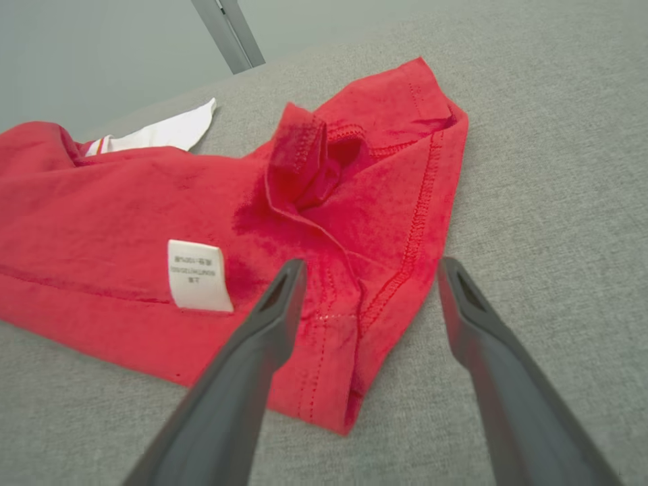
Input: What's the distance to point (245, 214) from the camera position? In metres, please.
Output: Close to 0.152 m.
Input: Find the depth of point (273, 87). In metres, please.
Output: 0.316 m or so.
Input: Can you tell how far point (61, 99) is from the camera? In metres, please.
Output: It's about 0.741 m away.
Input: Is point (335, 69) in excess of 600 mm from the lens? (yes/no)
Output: No
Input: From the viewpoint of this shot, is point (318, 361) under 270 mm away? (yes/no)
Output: Yes
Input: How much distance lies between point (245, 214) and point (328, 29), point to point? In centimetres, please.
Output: About 63.8 cm, straight-line.
